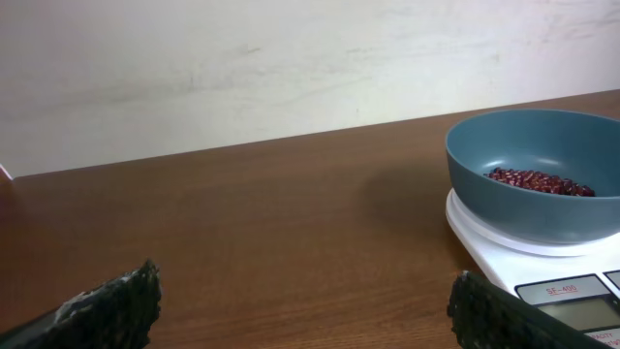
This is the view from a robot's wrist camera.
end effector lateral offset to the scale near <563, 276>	Right 0.206 meters
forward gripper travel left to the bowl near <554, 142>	0.247 meters
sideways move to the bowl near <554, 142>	Right 0.263 meters
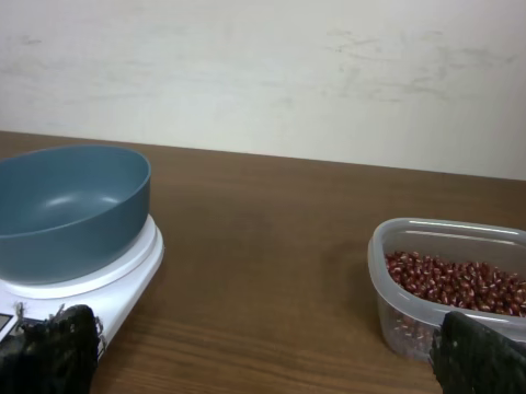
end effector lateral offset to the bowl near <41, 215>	Left 0.240 meters
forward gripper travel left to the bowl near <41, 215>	0.251 meters
